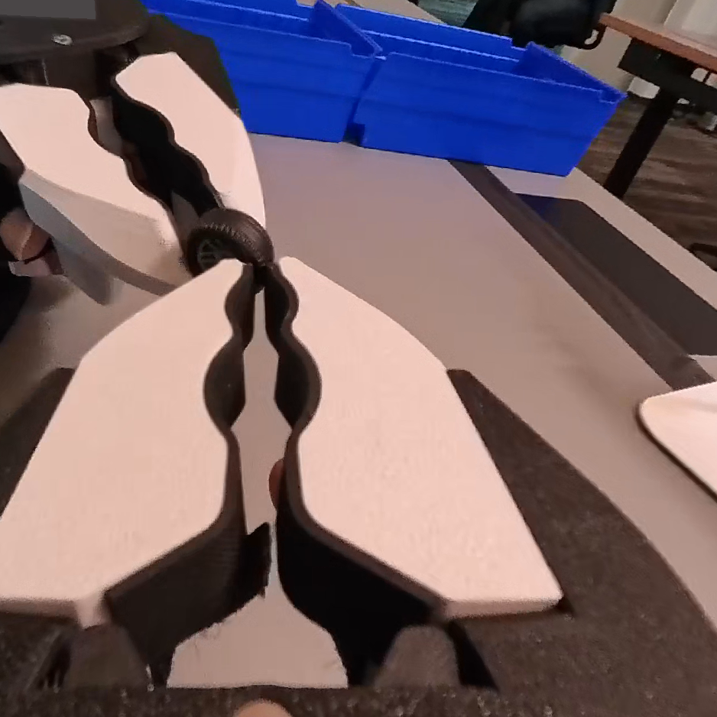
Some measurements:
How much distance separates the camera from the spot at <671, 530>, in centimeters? 34.7 cm.
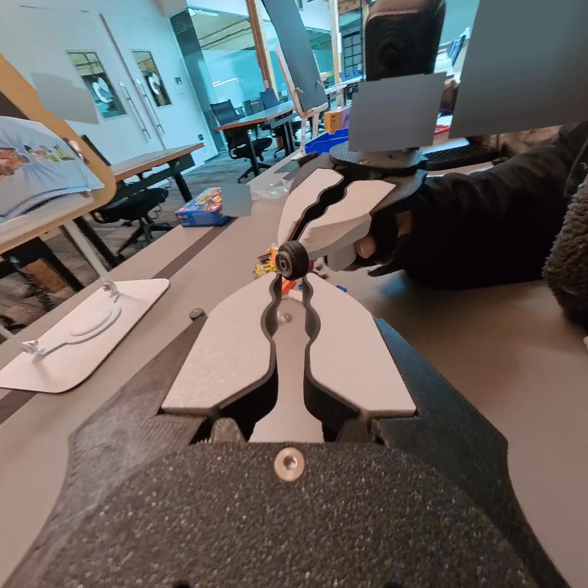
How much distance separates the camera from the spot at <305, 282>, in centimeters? 11.9 cm.
